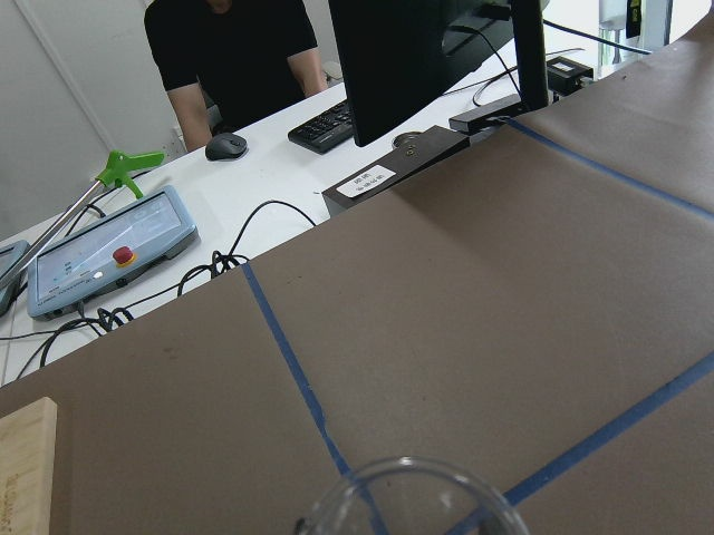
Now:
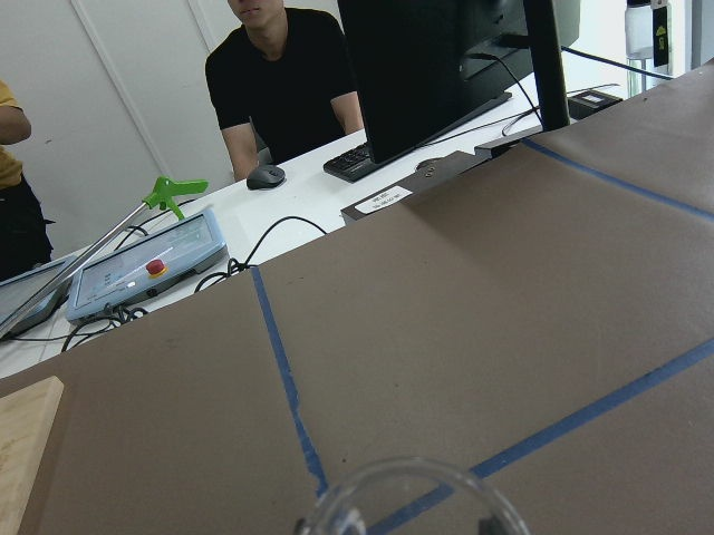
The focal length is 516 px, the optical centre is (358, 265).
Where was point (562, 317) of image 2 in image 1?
[578, 322]
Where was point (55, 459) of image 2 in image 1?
[67, 491]
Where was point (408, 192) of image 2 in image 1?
[391, 173]
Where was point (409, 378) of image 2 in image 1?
[436, 390]
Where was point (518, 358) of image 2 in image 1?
[541, 367]
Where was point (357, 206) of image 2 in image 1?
[339, 188]
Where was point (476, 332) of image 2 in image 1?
[495, 339]
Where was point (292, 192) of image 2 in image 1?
[258, 164]
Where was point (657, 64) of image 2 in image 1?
[629, 35]
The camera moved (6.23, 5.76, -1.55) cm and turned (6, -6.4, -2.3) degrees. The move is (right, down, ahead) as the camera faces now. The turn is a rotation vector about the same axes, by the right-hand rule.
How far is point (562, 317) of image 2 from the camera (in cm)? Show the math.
Same point in image 1: (578, 322)
Lens distortion: small
Without the rotation = (578, 322) rotated by (-6, 6.4, 2.3) degrees = (651, 393)
Disparity in x = 651 - 562 = 89 px
Pixels from centre = 651 - 358 = 293 px
Depth = (focal length * move right - pixels from centre * move ahead) / disparity = (516 * 6.23 - 293 * (-1.55)) / 89 = (3214.68 - (-454.15)) / 89 = 3668.83 / 89 = 41.2 cm
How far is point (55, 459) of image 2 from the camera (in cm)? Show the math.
Same point in image 1: (67, 491)
Lens distortion: small
Without the rotation = (67, 491) rotated by (-6, 6.4, 2.3) degrees = (117, 533)
Disparity in y = 533 - 459 = 74 px
Pixels from centre = 533 - 265 = 268 px
Depth = (focal length * move down - pixels from centre * move ahead) / disparity = (516 * 5.76 - 268 * (-1.55)) / 74 = (2972.16 - (-415.4)) / 74 = 3387.56 / 74 = 45.8 cm
